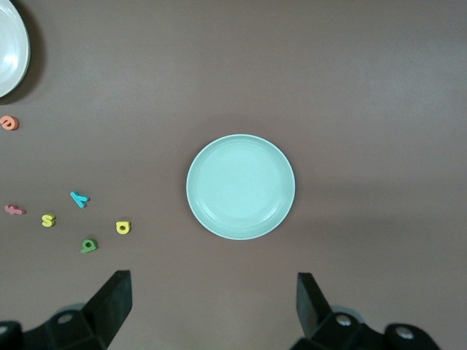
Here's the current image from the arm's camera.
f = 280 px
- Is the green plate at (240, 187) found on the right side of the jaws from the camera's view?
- yes
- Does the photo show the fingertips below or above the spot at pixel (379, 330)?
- above
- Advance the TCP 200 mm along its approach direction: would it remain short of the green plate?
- yes
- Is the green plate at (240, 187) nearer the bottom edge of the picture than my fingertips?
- no
